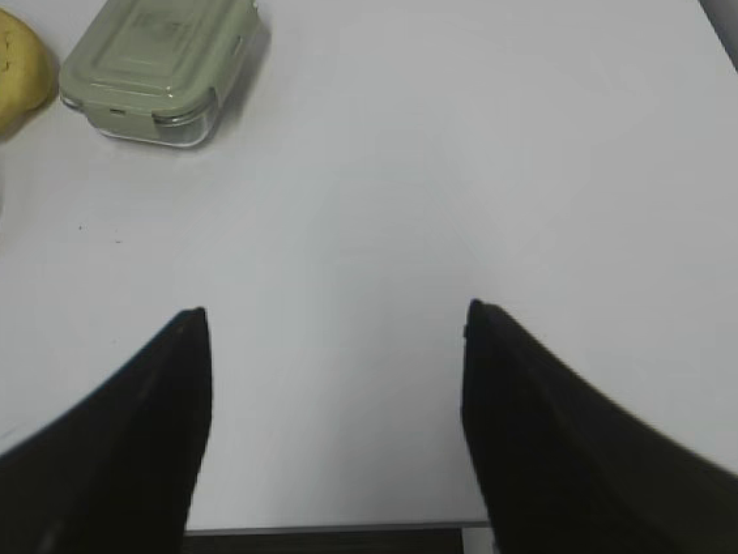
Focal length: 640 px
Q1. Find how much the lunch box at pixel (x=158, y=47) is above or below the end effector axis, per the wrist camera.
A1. 0.004 m up in the tool frame.

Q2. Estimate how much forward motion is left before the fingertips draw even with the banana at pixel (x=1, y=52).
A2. The banana at pixel (x=1, y=52): 0.351 m.

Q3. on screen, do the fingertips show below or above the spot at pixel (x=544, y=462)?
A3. The fingertips appear above the spot at pixel (x=544, y=462) in the picture.

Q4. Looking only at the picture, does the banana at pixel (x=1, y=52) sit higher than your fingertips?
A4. Yep.

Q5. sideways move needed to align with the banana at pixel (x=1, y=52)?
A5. About 0.220 m left, I think.

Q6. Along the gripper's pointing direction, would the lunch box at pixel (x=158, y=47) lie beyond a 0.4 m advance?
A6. nope

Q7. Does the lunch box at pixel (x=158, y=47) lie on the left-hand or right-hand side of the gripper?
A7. I'd say left.

